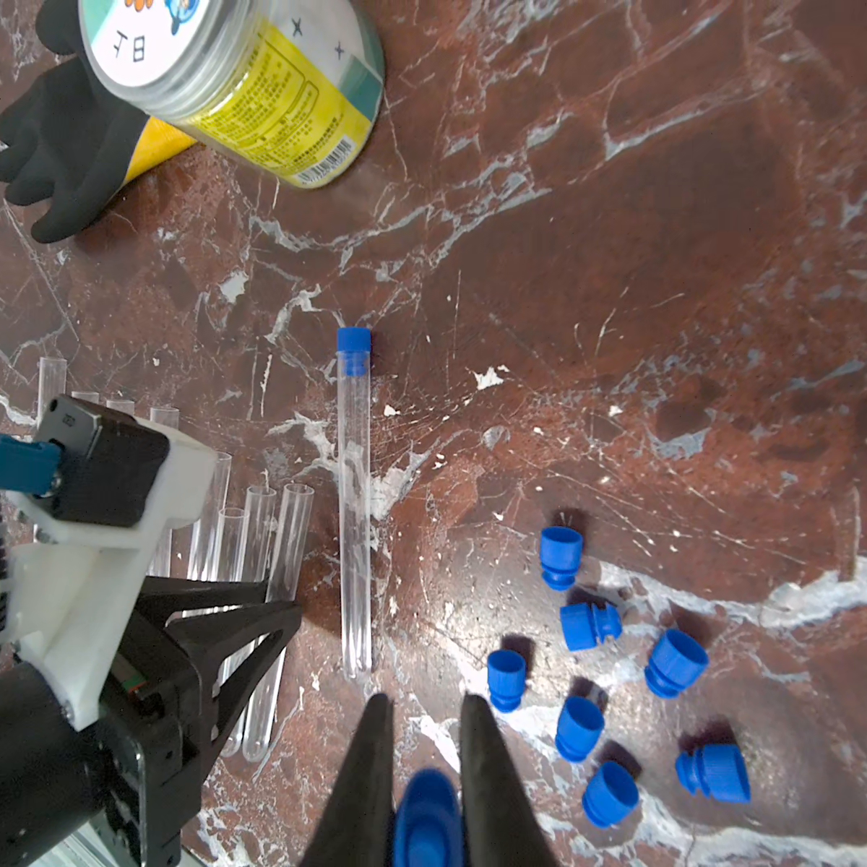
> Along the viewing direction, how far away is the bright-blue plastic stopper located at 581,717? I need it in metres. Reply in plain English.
The bright-blue plastic stopper located at 581,717 sits 0.186 m from the camera.
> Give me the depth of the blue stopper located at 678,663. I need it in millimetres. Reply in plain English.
Along the camera's viewing axis, the blue stopper located at 678,663 is 166 mm out.
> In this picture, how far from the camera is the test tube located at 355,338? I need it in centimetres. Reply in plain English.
The camera sees the test tube located at 355,338 at a depth of 22.3 cm.
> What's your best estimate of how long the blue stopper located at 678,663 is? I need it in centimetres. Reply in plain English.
The length of the blue stopper located at 678,663 is about 2.3 cm.
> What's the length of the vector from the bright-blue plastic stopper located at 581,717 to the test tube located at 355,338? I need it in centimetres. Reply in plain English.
A straight line from the bright-blue plastic stopper located at 581,717 to the test tube located at 355,338 would be 17.3 cm long.
